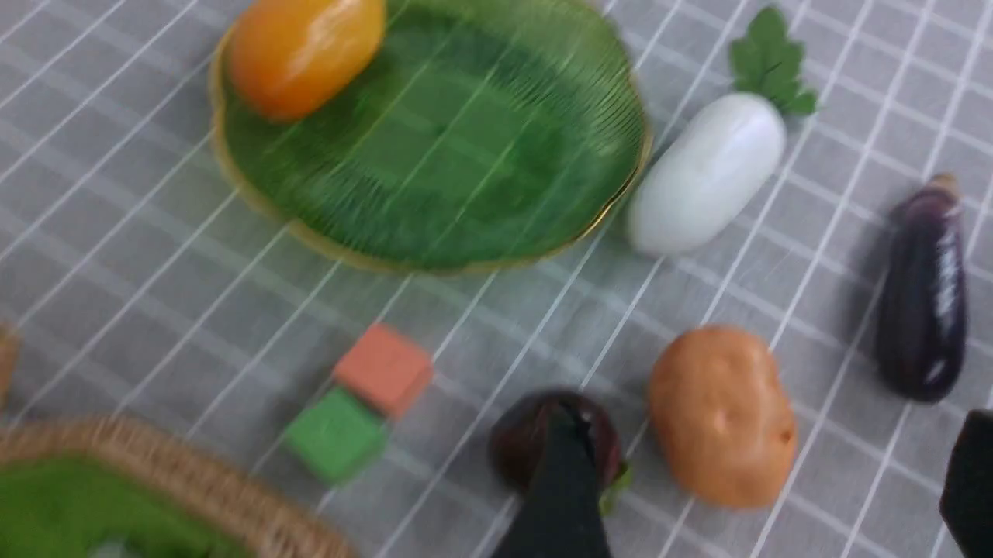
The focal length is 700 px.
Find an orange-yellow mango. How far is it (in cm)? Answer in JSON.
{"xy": [303, 49], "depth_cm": 40.8}
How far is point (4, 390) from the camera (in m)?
0.355
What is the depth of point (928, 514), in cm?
10.5
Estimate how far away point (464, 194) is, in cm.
44.0
